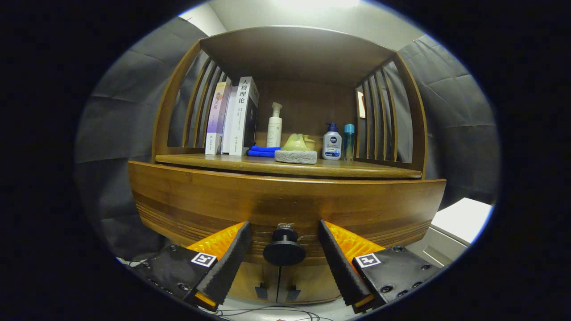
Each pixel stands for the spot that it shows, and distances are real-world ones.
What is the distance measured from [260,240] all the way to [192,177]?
4.49 inches

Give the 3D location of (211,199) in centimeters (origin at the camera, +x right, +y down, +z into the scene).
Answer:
(-8.7, 4.2, 14.6)

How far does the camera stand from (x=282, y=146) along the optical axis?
53.9 cm

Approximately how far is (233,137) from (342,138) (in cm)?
39.3

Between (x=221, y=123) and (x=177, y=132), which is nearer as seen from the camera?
(x=221, y=123)

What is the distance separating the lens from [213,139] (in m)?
0.340

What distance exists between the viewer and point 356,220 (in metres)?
0.150

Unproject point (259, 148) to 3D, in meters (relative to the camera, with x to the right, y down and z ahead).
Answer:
(-0.077, -0.056, 0.385)

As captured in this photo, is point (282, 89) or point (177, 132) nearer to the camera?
point (282, 89)

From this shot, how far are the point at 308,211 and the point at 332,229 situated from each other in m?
0.034

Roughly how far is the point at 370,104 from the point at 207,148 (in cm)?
53.2

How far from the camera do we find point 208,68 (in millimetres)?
306

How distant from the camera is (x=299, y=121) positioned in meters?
0.537

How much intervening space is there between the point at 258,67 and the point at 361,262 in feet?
1.979

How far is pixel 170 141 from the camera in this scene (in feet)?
2.160

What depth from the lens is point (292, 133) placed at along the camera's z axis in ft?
1.773

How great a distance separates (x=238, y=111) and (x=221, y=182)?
0.959 feet

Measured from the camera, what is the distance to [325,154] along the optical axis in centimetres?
46.1

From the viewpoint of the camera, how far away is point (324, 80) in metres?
0.477

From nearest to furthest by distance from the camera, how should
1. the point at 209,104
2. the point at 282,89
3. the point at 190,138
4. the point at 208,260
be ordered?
1. the point at 208,260
2. the point at 190,138
3. the point at 209,104
4. the point at 282,89

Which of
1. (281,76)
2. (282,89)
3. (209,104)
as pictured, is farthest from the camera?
(282,89)

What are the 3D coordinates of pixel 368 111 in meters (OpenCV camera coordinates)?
(0.279, -0.219, 0.419)

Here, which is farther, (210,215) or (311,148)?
(311,148)
